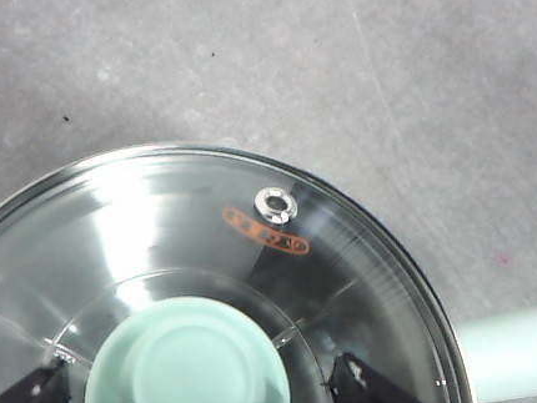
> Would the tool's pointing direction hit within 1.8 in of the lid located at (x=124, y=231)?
yes
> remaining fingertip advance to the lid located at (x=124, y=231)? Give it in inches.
2.3
